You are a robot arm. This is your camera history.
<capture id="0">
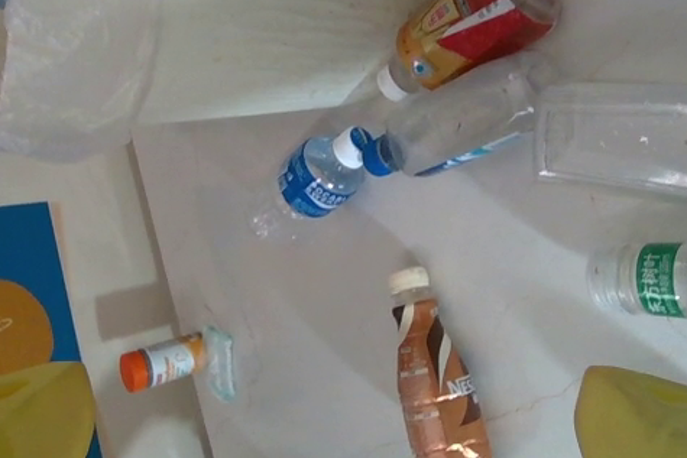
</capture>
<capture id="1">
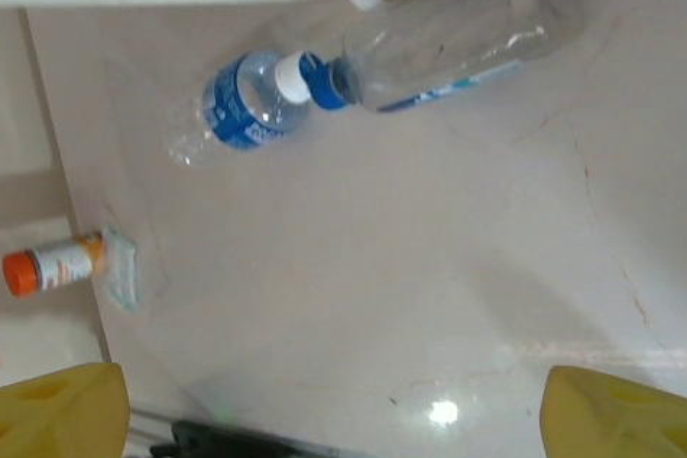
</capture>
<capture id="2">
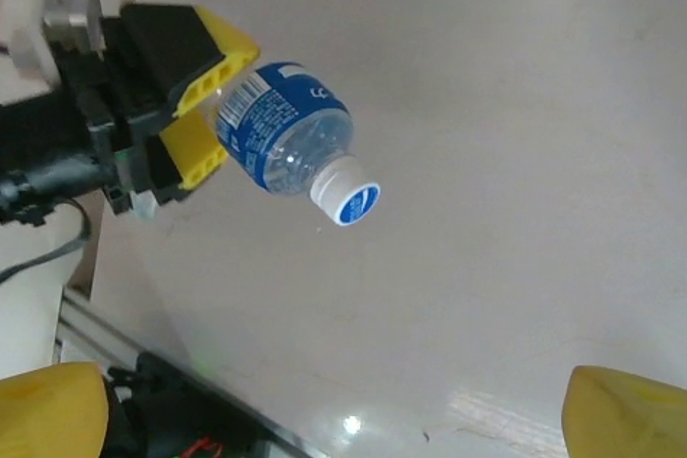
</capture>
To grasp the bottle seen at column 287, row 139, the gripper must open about 0.060 metres.
